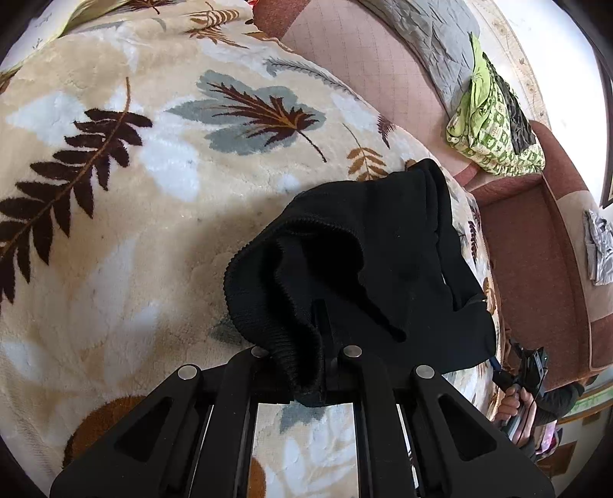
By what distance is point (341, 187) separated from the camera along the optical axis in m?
0.176

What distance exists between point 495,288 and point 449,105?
22.14 inches

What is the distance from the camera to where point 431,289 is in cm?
23.9

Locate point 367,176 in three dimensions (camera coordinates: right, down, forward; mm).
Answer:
(77, -89, 266)

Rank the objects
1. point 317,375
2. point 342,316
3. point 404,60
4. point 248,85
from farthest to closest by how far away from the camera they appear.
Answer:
point 404,60 > point 248,85 > point 342,316 > point 317,375

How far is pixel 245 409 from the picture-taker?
53 mm

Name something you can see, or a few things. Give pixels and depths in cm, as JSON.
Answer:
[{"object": "ribbed waistband", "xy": [276, 330], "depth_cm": 8.6}, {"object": "cream leaf-print blanket", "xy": [134, 192], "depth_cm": 10.7}]

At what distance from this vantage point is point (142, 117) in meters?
0.119

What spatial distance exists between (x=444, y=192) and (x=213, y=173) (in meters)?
0.333

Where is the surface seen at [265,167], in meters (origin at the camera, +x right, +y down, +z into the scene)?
(-0.028, -0.062, 0.167)

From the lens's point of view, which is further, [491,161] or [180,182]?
[491,161]

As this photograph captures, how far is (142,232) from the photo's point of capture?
0.346 ft

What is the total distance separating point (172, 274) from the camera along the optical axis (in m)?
0.109

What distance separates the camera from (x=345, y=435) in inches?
5.15

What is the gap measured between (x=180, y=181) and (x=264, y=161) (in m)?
0.068

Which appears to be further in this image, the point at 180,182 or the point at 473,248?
the point at 473,248

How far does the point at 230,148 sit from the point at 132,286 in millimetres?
116

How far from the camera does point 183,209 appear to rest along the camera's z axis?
123 millimetres
